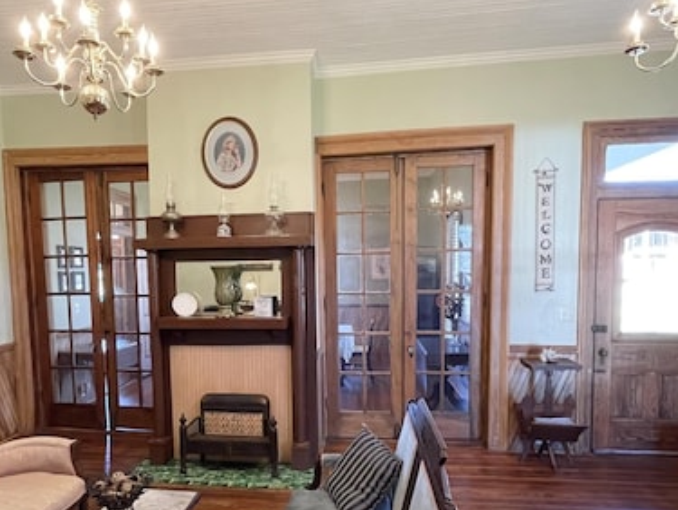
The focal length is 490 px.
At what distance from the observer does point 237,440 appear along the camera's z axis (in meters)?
3.81

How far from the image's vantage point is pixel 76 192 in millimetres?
4755

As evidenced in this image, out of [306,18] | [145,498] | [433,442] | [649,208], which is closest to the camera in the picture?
[433,442]

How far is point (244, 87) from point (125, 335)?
2.65 metres

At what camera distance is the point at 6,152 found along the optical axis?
182 inches

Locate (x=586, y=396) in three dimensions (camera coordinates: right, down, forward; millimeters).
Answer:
(2146, 1264, 4320)

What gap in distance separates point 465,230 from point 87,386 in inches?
159

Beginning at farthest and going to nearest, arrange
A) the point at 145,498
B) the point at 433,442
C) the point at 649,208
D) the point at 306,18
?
the point at 649,208
the point at 306,18
the point at 145,498
the point at 433,442

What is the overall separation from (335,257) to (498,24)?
2.21 meters

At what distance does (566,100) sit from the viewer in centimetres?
439

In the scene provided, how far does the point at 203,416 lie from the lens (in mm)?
3910

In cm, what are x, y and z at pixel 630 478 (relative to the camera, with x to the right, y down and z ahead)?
(224, 175, 379)

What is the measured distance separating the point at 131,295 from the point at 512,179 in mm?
3732

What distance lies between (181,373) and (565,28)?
13.5ft

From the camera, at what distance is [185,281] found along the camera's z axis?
13.9 ft

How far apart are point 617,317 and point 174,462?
13.2ft

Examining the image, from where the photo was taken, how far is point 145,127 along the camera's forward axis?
4606 millimetres

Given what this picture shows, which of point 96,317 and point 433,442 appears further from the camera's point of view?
point 96,317

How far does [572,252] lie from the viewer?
14.3ft

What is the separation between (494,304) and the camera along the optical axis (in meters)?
4.37

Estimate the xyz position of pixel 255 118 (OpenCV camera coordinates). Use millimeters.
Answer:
(-722, -1129, 4202)

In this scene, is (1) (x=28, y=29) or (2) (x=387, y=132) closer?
(1) (x=28, y=29)
